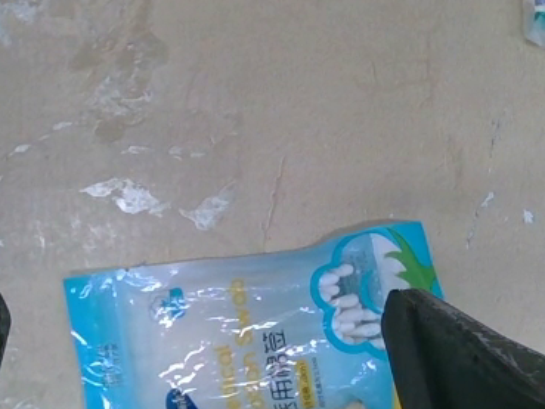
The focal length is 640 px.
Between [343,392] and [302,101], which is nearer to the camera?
[343,392]

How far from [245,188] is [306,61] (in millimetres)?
69

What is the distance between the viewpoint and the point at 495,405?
0.10m

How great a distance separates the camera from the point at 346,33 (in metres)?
0.32

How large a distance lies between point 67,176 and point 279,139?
0.343ft

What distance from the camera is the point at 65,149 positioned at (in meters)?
0.30

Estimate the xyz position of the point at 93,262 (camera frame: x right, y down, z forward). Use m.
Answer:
(-0.086, 0.028, 0.302)

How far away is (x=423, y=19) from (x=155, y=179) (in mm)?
154

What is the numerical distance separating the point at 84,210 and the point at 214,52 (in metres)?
0.10

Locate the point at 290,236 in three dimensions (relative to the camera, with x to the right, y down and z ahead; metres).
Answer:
(0.008, 0.016, 0.309)

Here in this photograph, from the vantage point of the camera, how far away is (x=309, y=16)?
314 millimetres

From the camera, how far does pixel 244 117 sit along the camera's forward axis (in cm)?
31.0

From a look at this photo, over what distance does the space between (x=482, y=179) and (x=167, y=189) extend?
15.4cm

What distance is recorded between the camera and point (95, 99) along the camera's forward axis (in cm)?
30.5

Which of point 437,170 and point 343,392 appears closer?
point 343,392

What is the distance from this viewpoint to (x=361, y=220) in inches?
12.28

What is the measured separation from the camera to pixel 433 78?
12.48 inches

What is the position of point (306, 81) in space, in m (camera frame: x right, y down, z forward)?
(0.016, -0.060, 0.312)

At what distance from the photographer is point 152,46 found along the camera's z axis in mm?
308

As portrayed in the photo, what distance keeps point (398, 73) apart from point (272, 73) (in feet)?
0.20

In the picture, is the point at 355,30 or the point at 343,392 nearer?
the point at 343,392
